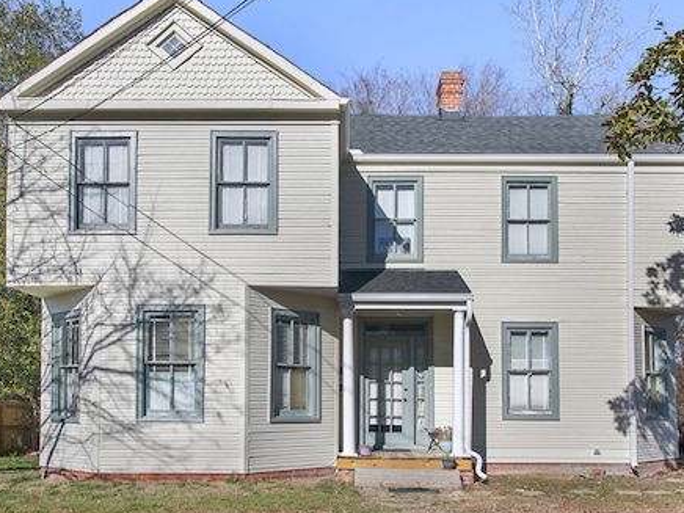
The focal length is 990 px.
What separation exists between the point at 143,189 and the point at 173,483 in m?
4.45

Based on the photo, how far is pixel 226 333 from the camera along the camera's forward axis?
49.7 feet

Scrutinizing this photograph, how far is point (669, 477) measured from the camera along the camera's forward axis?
1673 centimetres

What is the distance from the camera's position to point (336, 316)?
16.5 meters

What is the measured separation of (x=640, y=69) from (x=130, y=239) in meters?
7.83

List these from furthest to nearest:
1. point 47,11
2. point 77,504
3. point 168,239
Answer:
point 47,11 > point 168,239 > point 77,504

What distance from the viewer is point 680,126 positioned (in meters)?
12.8

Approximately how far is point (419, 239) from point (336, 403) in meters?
3.21

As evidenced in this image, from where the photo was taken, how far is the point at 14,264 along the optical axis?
50.0 ft

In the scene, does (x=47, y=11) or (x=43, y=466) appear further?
(x=47, y=11)

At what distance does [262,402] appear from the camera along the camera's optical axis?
50.0 ft

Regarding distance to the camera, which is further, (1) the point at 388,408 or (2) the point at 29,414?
(2) the point at 29,414

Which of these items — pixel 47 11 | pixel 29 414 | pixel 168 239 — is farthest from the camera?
pixel 47 11

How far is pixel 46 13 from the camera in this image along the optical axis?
102 ft

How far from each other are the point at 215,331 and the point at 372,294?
8.41 ft

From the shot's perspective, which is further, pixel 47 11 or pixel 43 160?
pixel 47 11

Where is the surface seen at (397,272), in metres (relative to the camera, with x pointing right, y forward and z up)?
(0.96, 17.00, -0.27)

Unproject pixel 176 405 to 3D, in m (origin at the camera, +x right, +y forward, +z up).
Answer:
(-2.50, 15.12, -2.25)

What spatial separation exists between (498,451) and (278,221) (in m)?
5.58

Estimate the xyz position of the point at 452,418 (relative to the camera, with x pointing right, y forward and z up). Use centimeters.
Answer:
(187, 1678, -272)

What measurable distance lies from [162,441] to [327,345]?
3070 millimetres

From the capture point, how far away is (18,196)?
15342mm

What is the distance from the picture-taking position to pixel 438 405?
55.9 ft
